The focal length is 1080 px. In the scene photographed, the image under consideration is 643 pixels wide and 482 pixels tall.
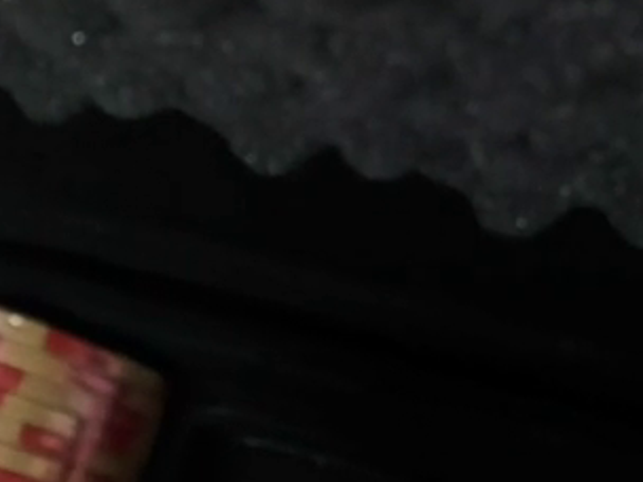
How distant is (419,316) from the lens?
0.472ft

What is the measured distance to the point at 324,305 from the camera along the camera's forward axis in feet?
0.480

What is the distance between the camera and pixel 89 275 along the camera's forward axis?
0.495ft

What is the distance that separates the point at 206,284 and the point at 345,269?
2.0cm

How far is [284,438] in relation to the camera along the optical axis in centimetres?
15.4

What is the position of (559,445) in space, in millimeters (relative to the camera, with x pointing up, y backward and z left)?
(-28, -143, -32)

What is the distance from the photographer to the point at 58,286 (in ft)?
0.497

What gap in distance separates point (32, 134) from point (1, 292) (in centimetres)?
2.3

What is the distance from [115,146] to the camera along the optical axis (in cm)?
15.1

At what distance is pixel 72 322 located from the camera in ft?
0.491

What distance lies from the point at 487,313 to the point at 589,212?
0.062 ft

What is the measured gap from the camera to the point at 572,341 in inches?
5.52

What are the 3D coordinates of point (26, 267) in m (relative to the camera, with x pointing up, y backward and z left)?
(-0.004, -0.154, 0.043)

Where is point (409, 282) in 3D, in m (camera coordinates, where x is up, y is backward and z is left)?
(-0.005, -0.143, -0.012)

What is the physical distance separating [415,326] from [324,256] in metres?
0.015

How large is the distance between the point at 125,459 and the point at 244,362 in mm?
22

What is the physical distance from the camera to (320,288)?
0.478 feet
